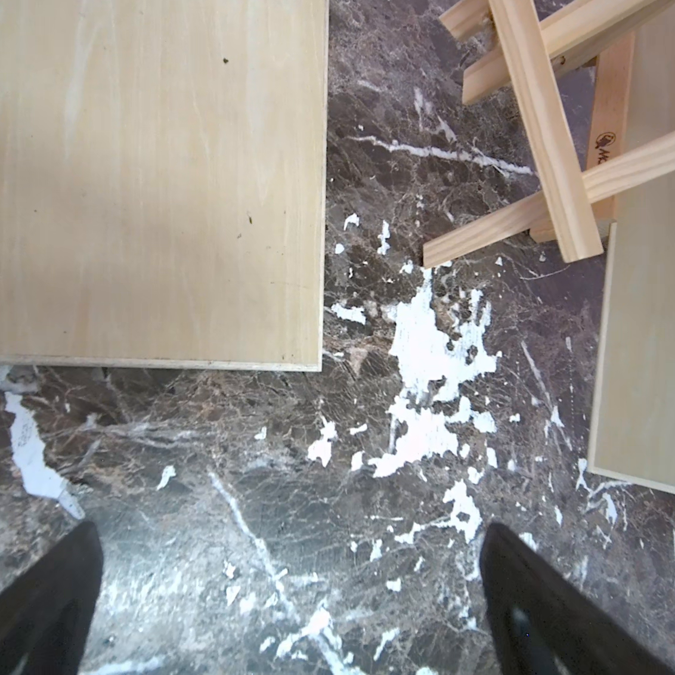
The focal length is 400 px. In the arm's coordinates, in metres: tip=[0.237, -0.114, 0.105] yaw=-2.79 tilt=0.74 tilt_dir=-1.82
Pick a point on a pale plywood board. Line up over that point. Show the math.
Pale plywood board: pixel (18, 181)
Spot straight below the gripper: (189, 460)
Offset right in the picture ≈ -0.072 m
Offset up in the picture ≈ 0.106 m
Picture right, in the arm's axes = (cos(yaw), sin(yaw)) = (cos(-2.79), sin(-2.79)) = (-0.939, -0.344)
Picture up, in the arm's axes = (-sin(yaw), cos(yaw)) = (0.344, -0.939)
Move = offset right × picture right + offset up × picture up = -0.072 × (-0.939, -0.344) + 0.106 × (0.344, -0.939) = (0.104, -0.075) m
Goal = tip + move = (0.237, -0.114) + (0.104, -0.075) = (0.341, -0.189) m
Distance to move = √(0.104² + (-0.075)²) = 0.128 m
Lined up before moving (within 0.02 m)? 0.128 ≥ 0.02, so no
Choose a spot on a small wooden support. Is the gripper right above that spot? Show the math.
Small wooden support: pixel (578, 234)
Spot straight below the gripper: (189, 460)
Offset right in the picture ≈ 0.150 m
Offset up in the picture ≈ 0.094 m
Picture right, in the arm's axes = (cos(yaw), sin(yaw)) = (cos(-2.79), sin(-2.79)) = (-0.939, -0.344)
Picture up, in the arm's axes = (-sin(yaw), cos(yaw)) = (0.344, -0.939)
Move = offset right × picture right + offset up × picture up = 0.150 × (-0.939, -0.344) + 0.094 × (0.344, -0.939) = (-0.109, -0.140) m
Goal = tip + move = (0.237, -0.114) + (-0.109, -0.140) = (0.128, -0.254) m
Distance to move = √((-0.109)² + (-0.140)²) = 0.177 m
Lined up (within 0.02 m)? 0.177 ≥ 0.02, so no
